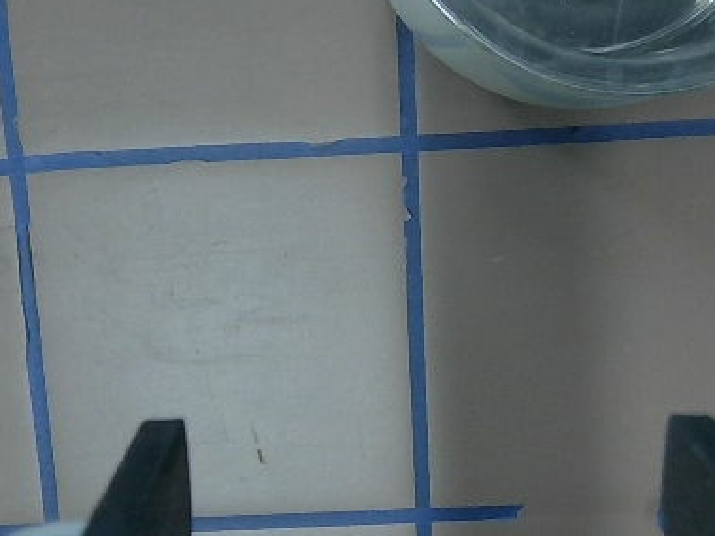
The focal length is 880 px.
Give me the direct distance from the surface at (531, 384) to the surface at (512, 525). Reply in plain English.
Between the surface at (531, 384) and the surface at (512, 525), the distance is 3.7 inches.
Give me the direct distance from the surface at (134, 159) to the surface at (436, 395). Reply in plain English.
Between the surface at (134, 159) and the surface at (436, 395), the distance is 9.3 inches.
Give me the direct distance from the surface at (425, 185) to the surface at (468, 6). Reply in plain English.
Between the surface at (425, 185) and the surface at (468, 6), the distance is 6.5 inches.
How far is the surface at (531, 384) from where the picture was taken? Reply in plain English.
Seen from the camera, the surface at (531, 384) lies at a depth of 21.8 inches.
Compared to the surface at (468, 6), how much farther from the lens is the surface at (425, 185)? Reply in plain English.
The depth of the surface at (425, 185) exceeds that of the surface at (468, 6) by 5.9 inches.
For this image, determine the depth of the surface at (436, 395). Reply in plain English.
Measured from the camera, the surface at (436, 395) is 21.9 inches away.
